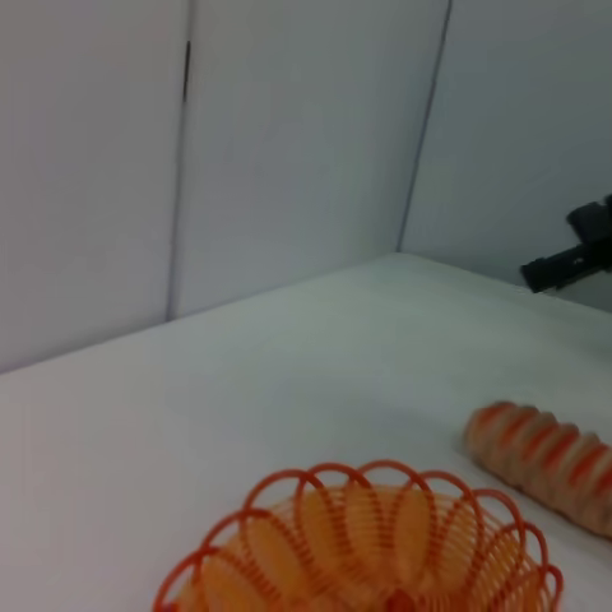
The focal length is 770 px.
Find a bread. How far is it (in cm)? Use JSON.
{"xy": [579, 471], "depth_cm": 43.9}
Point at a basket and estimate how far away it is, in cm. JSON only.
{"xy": [361, 547], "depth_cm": 36.7}
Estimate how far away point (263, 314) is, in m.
0.674
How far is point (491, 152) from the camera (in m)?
0.886
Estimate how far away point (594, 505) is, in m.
0.427
